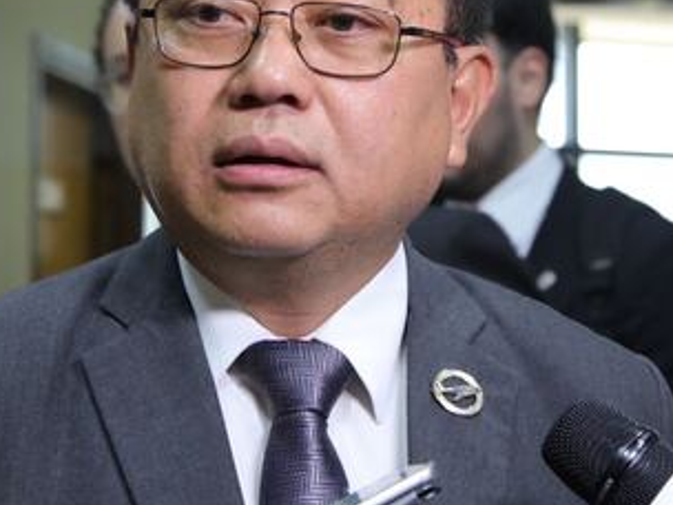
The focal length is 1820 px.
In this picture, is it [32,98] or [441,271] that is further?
[32,98]

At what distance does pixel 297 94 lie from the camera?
1368 millimetres

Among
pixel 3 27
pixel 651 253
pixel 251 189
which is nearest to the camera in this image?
pixel 251 189

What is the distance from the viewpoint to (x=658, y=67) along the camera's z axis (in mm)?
7468

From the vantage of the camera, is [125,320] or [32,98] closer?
[125,320]

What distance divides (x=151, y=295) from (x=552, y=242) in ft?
3.54

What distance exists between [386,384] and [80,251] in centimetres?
430

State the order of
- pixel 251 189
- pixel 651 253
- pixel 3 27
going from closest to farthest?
pixel 251 189 < pixel 651 253 < pixel 3 27

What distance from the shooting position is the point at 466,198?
8.40ft

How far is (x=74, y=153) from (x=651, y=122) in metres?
2.33

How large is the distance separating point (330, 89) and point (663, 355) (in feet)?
3.63

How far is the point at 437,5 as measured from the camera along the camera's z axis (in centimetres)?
146

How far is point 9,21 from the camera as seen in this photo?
5563 mm

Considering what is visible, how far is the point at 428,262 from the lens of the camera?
155 centimetres

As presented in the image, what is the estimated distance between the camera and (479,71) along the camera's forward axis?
5.15 ft

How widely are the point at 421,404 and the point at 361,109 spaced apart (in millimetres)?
231

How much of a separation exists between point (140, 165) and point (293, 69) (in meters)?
0.16

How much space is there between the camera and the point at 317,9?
1387 mm

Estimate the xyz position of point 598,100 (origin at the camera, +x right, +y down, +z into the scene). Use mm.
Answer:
(1022, -591, 7049)

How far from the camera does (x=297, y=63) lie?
54.1 inches

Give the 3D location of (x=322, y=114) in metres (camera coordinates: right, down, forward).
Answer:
(-0.01, -0.10, 1.38)

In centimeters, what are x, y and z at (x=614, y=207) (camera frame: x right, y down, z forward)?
(38, -6, 246)

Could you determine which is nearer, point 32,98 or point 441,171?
point 441,171
